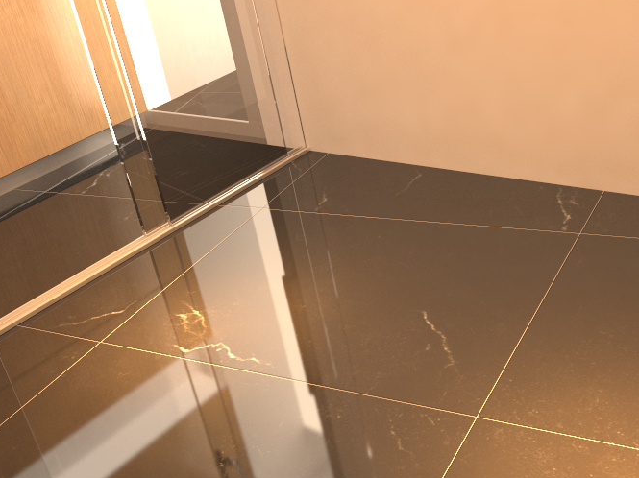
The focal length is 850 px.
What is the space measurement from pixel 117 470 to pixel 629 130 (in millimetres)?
2034

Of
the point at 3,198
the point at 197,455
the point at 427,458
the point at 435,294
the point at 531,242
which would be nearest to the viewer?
the point at 427,458

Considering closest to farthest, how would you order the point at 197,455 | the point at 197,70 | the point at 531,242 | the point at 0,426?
1. the point at 197,455
2. the point at 0,426
3. the point at 531,242
4. the point at 197,70

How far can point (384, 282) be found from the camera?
9.39ft

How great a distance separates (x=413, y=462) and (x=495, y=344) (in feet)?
1.70

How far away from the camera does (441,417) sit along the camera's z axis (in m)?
2.20

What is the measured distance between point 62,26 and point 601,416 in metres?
3.42

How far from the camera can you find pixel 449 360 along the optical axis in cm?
241

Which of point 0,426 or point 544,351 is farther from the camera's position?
point 0,426

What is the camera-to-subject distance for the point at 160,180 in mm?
3474

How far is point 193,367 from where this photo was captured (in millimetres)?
2624

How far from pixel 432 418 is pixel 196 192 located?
1768 millimetres

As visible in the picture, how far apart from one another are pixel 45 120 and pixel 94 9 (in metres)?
1.42

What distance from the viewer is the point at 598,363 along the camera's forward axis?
2276mm

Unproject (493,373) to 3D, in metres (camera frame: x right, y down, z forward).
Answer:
(0.47, 0.37, 2.32)

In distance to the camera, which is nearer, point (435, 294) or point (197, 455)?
point (197, 455)

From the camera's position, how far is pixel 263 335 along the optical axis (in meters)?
2.71

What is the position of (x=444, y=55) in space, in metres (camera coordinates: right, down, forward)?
(0.49, -0.72, 3.34)

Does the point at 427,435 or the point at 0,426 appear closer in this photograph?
the point at 427,435

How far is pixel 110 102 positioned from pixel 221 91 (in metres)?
0.54

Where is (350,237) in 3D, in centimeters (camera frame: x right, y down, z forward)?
(12, -1, 320)

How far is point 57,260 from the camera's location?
3517 millimetres

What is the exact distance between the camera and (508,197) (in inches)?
128
